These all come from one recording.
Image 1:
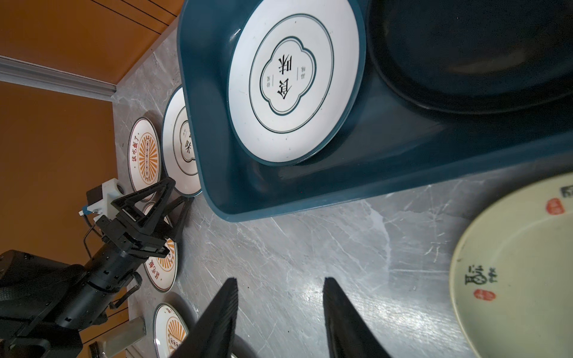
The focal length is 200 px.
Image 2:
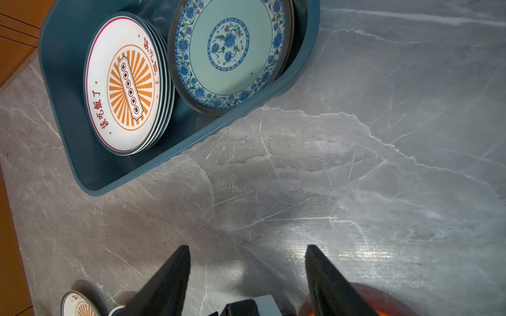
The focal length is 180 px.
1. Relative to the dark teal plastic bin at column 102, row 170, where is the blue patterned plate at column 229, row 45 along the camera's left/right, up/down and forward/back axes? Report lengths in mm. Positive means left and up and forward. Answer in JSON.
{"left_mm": -203, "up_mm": 140, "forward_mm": -72}
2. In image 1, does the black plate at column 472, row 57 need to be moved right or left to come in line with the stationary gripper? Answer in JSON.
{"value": "left"}
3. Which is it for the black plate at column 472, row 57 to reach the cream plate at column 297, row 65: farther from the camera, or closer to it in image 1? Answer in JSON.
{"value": "farther"}
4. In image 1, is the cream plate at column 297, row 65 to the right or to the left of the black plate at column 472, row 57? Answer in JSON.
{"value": "left"}
